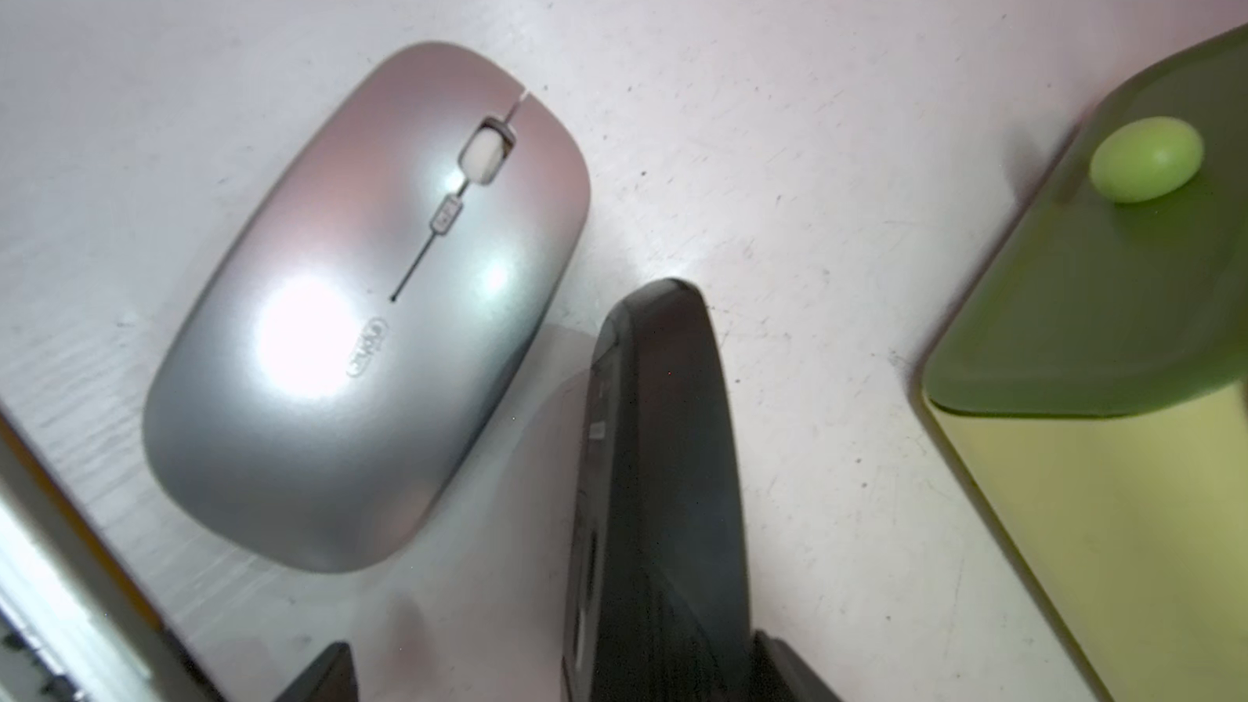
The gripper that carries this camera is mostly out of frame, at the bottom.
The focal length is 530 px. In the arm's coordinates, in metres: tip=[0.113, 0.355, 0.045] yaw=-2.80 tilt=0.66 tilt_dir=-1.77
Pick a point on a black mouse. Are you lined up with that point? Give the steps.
Black mouse: at (657, 551)
Where the gripper would land if lowered vertically: (565, 671)
Error right in the picture ≈ 0.006 m
Error up in the picture ≈ 0.023 m
Picture right, in the arm's axes = (cos(yaw), sin(yaw)) = (cos(-2.80), sin(-2.80)) = (-0.942, -0.335)
Picture up, in the arm's axes = (-sin(yaw), cos(yaw)) = (0.335, -0.942)
Move = error right × picture right + error up × picture up = 0.006 × (-0.942, -0.335) + 0.023 × (0.335, -0.942) = (0.002, -0.024) m
New position = tip + move = (0.113, 0.355) + (0.002, -0.024) = (0.115, 0.331) m
Distance to move = √(0.002² + (-0.024)²) = 0.024 m
Lined up (within 0.02 m)? 0.024 ≥ 0.02, so no
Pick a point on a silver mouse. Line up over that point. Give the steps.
Silver mouse: at (371, 309)
Where the gripper would land if lowered vertically: (565, 671)
Error right in the picture ≈ -0.035 m
Error up in the picture ≈ 0.060 m
Picture right, in the arm's axes = (cos(yaw), sin(yaw)) = (cos(-2.80), sin(-2.80)) = (-0.942, -0.335)
Picture up, in the arm's axes = (-sin(yaw), cos(yaw)) = (0.335, -0.942)
Move = error right × picture right + error up × picture up = -0.035 × (-0.942, -0.335) + 0.060 × (0.335, -0.942) = (0.053, -0.045) m
New position = tip + move = (0.113, 0.355) + (0.053, -0.045) = (0.166, 0.310) m
Distance to move = √(0.053² + (-0.045)²) = 0.070 m
Lined up already (within 0.02 m)? 0.070 ≥ 0.02, so no
